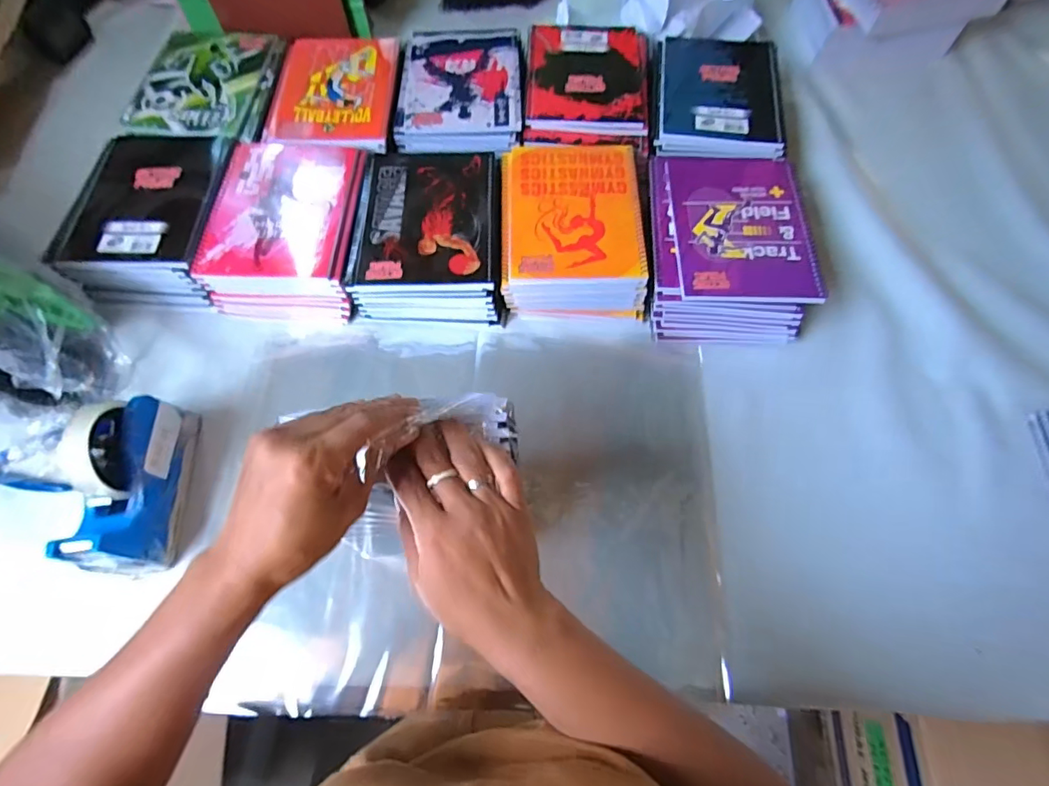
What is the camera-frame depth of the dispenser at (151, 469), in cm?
47.3
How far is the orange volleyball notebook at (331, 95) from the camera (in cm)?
67.1
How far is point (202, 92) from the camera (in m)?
0.67
